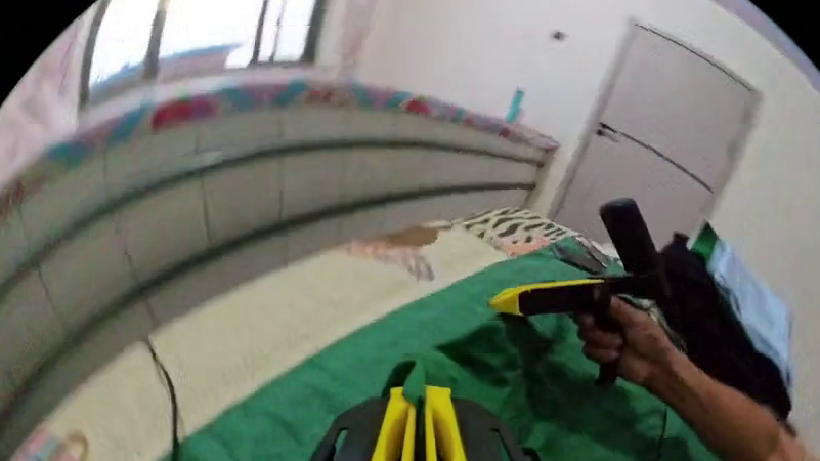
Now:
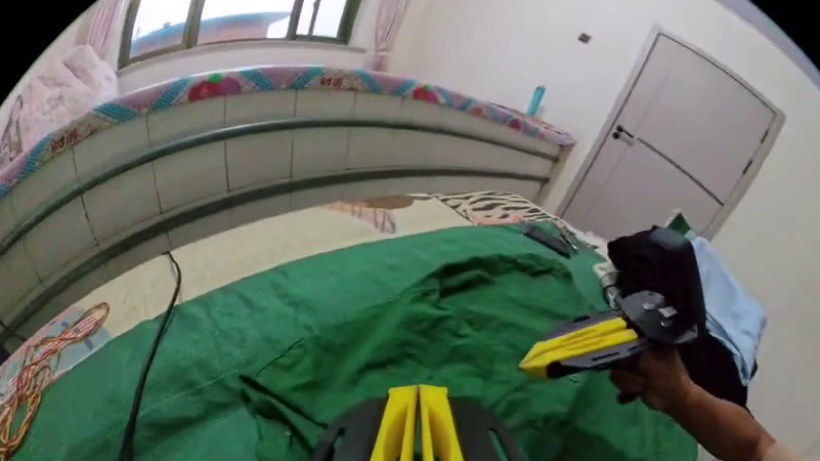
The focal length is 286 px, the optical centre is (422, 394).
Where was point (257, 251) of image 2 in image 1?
[272, 331]
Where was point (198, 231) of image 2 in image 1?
[180, 291]
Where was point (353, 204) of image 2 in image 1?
[374, 245]
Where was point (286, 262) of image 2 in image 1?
[321, 350]
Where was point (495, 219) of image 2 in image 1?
[523, 245]
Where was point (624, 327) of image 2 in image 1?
moved
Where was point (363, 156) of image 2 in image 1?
[359, 182]
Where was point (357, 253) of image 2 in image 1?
[410, 322]
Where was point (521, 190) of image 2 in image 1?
[512, 198]
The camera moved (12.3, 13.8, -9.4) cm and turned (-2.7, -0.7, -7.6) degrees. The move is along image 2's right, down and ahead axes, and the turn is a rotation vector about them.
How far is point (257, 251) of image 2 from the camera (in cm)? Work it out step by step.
In image 1: (272, 331)
Lens distortion: too large to triangulate
Estimated depth ~ 44.6 cm
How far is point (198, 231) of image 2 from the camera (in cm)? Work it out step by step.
In image 1: (180, 291)
Lens distortion: too large to triangulate
Estimated depth ~ 67.9 cm
